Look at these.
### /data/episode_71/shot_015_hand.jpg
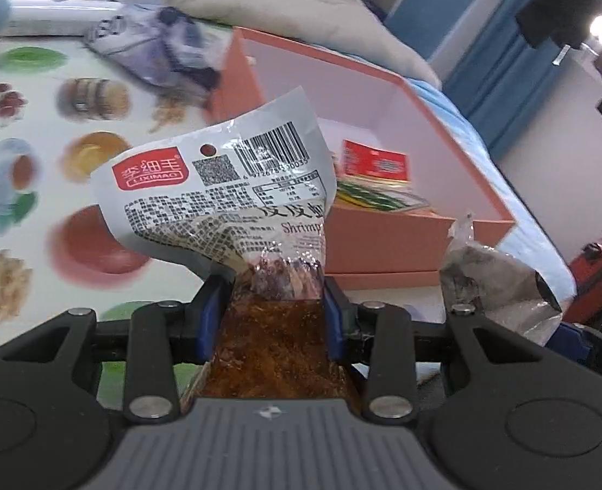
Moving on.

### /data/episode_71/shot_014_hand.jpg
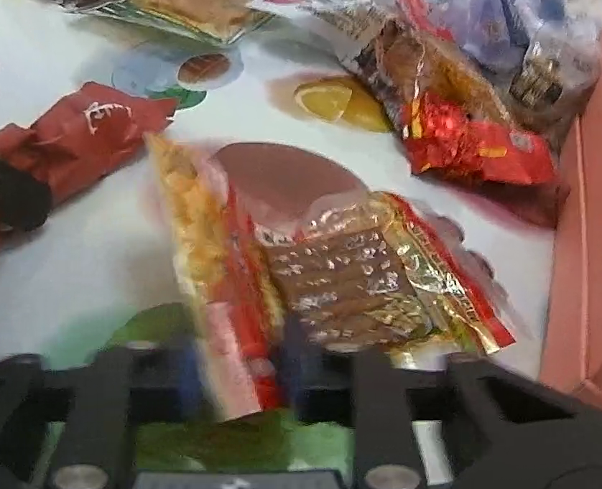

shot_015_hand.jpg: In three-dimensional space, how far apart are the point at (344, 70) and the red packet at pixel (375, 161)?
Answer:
17.2 cm.
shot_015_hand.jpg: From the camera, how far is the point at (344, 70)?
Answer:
59.4 cm.
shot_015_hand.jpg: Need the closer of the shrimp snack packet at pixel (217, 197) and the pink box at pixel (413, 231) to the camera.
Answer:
The shrimp snack packet.
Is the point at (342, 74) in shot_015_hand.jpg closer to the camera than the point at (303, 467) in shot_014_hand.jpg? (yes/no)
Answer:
No.
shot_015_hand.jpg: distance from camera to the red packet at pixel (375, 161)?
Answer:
53.6 cm.
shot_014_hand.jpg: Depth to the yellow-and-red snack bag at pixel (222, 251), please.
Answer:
14.2 cm.
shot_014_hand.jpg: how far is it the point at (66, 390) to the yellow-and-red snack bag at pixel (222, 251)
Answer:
6.7 cm.
